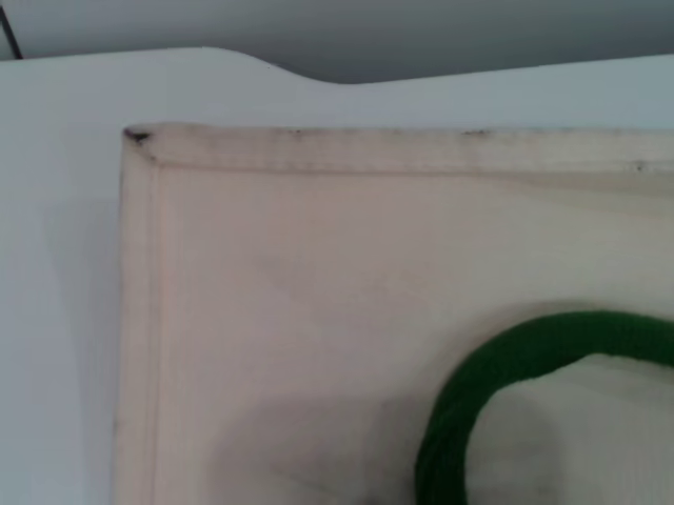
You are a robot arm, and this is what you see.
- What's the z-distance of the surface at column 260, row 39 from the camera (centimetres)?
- Maybe 29.2 centimetres.
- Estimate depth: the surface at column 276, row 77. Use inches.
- 10.9 inches.
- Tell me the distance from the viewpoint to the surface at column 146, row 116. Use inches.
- 10.4 inches, roughly.
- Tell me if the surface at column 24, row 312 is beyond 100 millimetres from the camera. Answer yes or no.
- yes
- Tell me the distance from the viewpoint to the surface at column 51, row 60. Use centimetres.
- About 27.0 centimetres.
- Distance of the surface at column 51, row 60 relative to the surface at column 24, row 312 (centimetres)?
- I'd say 10.9 centimetres.
